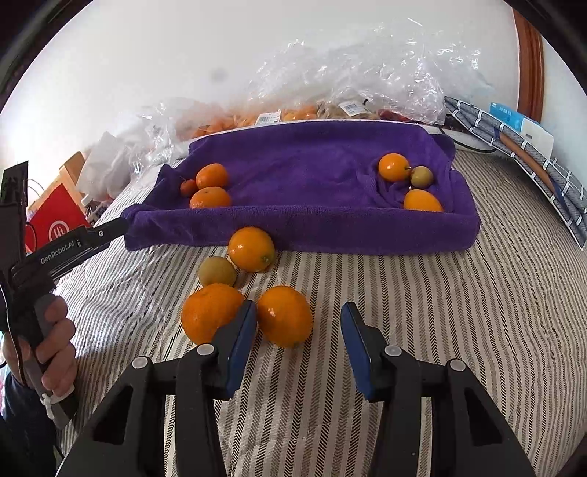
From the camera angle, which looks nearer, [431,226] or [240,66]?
[431,226]

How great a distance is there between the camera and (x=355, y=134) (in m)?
0.278

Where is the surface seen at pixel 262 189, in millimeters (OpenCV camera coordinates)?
(-38, -65, 237)

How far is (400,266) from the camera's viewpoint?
0.503 feet

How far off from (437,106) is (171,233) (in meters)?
0.389

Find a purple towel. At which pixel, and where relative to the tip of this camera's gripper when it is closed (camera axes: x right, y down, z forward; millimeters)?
(293, 228), offset (-4, -52, 33)

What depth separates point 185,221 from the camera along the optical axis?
0.606 feet

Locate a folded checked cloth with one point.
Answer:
[520,146]

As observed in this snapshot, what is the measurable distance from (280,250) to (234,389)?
0.406ft

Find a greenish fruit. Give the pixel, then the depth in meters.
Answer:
(217, 271), 0.152 meters

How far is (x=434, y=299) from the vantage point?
129 millimetres

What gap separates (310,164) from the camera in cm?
25.5

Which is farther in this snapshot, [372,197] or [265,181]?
[265,181]

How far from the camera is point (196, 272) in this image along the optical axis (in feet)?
0.595

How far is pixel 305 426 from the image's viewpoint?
9.3 centimetres

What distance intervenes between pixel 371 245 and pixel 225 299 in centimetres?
10.5

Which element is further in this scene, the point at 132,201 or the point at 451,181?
the point at 132,201

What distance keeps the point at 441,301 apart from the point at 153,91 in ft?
2.367

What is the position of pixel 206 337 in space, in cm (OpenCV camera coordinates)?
(-5.1, 4.8, 11.1)

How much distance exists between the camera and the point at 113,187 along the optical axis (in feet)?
1.470
